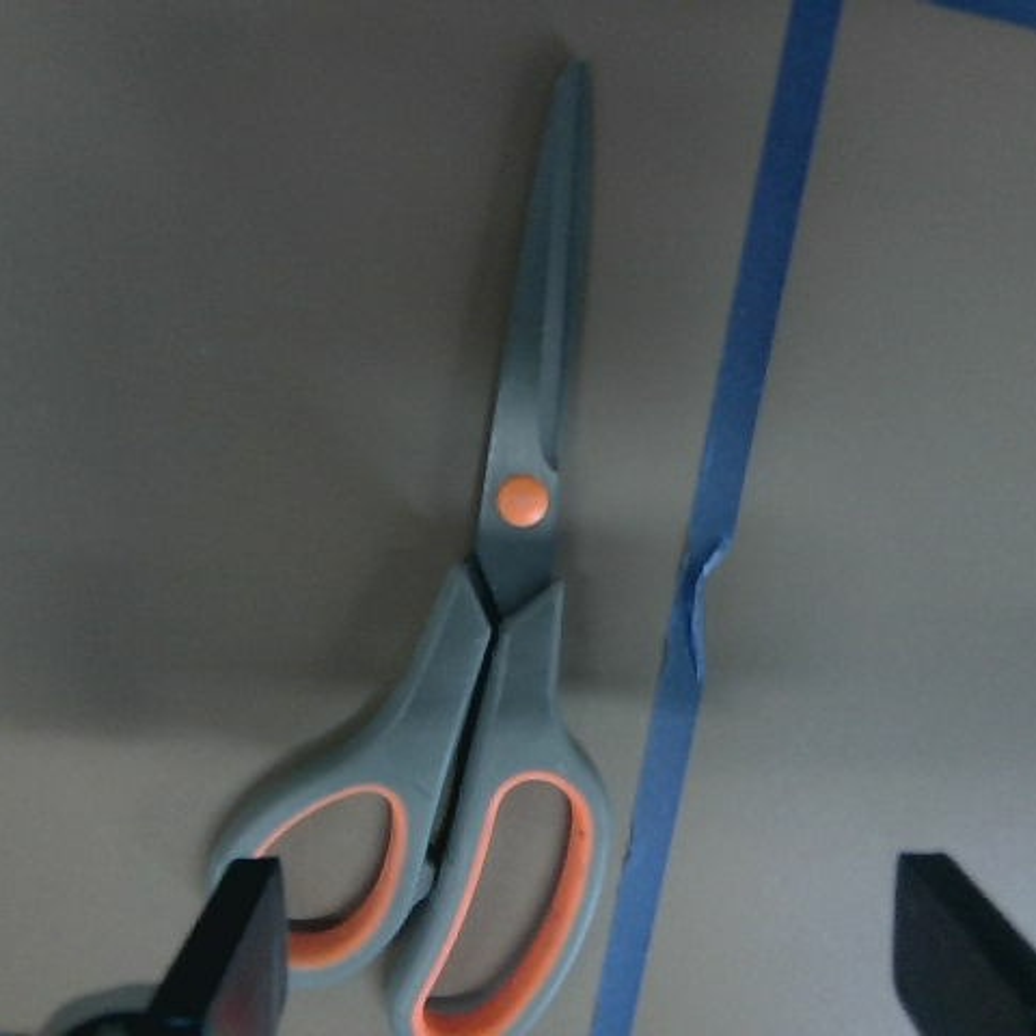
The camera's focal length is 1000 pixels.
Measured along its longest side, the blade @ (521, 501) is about 10.3 cm.
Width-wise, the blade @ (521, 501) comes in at 1.3 cm.
